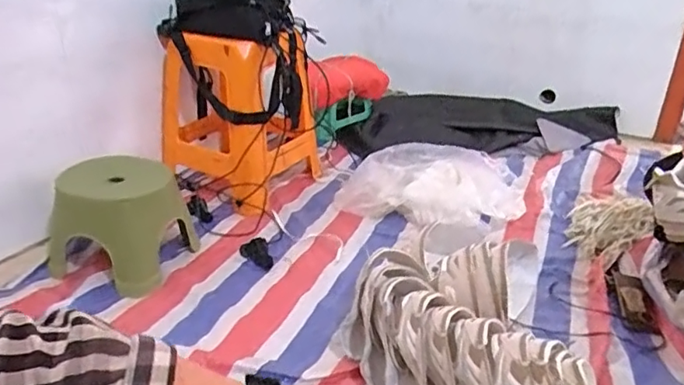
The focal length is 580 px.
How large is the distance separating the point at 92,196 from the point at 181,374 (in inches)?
48.95

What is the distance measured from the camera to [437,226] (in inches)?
56.95

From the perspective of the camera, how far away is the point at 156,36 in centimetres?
188.3

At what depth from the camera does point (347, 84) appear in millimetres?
2239

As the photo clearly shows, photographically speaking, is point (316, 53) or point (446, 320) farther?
point (316, 53)

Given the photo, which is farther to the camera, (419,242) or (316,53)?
(316,53)

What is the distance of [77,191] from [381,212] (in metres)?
0.822

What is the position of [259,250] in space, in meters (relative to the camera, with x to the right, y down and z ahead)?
(-0.224, 0.158, 1.592)

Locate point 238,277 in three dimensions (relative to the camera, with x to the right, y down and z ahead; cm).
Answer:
(-26.9, 22.1, 151.1)

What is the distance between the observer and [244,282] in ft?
4.891

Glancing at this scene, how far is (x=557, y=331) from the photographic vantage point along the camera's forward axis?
1.283m

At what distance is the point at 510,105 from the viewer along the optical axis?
8.142ft

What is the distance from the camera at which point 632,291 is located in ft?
4.600

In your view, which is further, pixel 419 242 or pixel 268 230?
pixel 268 230

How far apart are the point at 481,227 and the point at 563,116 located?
3.808 ft

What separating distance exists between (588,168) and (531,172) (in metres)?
0.191

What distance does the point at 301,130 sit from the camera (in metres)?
1.873

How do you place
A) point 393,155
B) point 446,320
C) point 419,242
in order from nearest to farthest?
point 446,320 → point 419,242 → point 393,155

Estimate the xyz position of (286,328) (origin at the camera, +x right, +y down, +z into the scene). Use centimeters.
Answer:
(-12.1, 29.7, 126.7)

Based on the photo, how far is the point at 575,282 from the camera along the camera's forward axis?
56.86 inches

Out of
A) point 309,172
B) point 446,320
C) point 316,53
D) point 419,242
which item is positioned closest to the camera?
point 446,320

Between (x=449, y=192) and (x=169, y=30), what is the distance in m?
1.012

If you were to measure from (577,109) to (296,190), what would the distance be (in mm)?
1354
